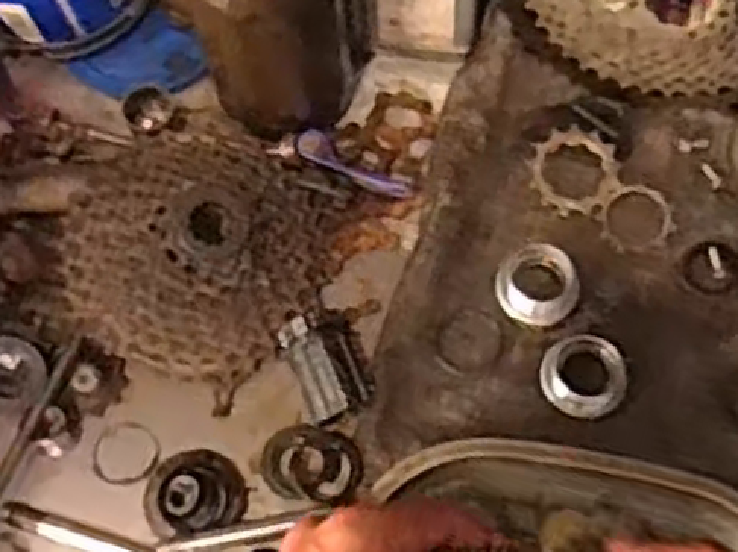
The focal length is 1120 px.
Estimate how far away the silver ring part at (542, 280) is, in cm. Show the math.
Endpoints: (493, 286), (581, 286)
Physical size ≈ 4.6 cm
Size in pixels = 581 − 493 = 88 px
Depth = focal length × physical size / size in pixels = 1120 × 4.6 / 88 = 58.5 cm
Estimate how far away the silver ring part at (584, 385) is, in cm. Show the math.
Endpoints: (538, 376), (628, 376)
Physical size ≈ 4.6 cm
Size in pixels = 628 − 538 = 90 px
Depth = focal length × physical size / size in pixels = 1120 × 4.6 / 90 = 57.2 cm
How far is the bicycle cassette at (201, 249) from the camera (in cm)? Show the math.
Endpoints: (84, 166), (328, 285)
Physical size ≈ 13.8 cm
Size in pixels = √((328 − 84)² + (285 − 166)²) = 271 px
Depth = focal length × physical size / size in pixels = 1120 × 13.8 / 271 = 57.0 cm
